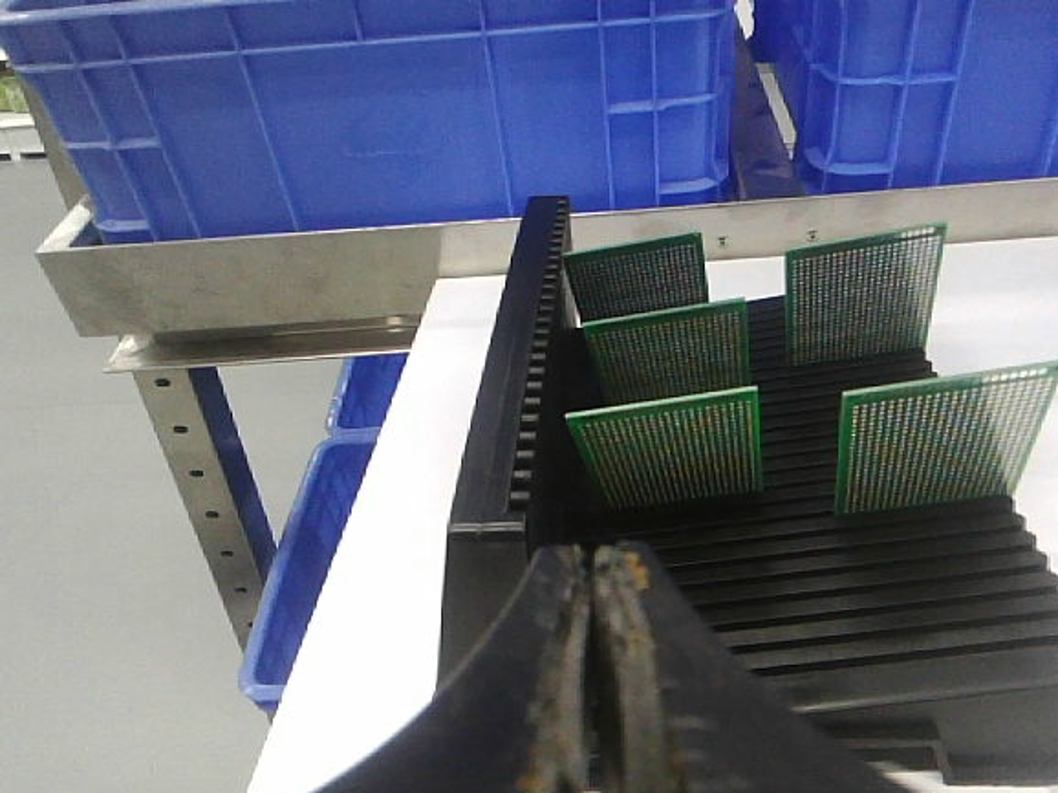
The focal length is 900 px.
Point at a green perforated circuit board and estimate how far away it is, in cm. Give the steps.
Position in the image: (934, 440)
Edges: (839, 453), (1040, 426)
Span in pixels = √((1040 − 839)² + (453 − 426)²) = 203 px
Physical span ≈ 6.3 cm
Distance from the camera = focal length × physical span / span in pixels = 900 × 6.3 / 203 = 27.9 cm
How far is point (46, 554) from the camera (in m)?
1.570
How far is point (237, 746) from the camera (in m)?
1.198
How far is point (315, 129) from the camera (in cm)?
54.7
